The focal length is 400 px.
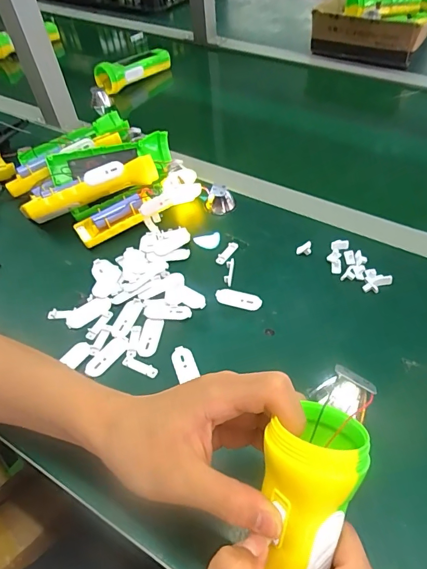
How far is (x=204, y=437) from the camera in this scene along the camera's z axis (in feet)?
0.71

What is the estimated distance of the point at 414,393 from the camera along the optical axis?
1.155ft

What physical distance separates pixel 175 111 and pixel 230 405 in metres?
0.78

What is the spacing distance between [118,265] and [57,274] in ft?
0.24

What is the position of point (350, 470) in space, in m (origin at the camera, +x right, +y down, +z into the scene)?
(0.062, 0.084, 0.174)

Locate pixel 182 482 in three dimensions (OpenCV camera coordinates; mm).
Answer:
(-16, 103, 205)

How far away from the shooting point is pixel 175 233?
1.664 feet

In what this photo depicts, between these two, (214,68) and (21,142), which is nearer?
(21,142)

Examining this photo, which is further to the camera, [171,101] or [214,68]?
[214,68]

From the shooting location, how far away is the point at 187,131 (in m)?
0.90

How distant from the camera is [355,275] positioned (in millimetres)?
439

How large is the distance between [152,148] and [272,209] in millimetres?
190

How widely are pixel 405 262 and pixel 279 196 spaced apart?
200 millimetres

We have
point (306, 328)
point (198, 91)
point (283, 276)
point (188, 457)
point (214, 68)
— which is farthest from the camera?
point (214, 68)

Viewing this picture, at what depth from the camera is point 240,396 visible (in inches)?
7.96

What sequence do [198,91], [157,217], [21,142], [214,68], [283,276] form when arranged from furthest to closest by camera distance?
[214,68], [198,91], [21,142], [157,217], [283,276]

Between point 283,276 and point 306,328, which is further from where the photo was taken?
point 283,276

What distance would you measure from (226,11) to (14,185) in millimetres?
992

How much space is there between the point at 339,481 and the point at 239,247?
0.34m

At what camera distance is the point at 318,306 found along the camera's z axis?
1.392 ft

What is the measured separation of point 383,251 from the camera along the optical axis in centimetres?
46.4

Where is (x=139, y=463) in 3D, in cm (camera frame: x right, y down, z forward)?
(-4.0, 9.8, 21.7)

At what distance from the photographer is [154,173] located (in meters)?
0.54
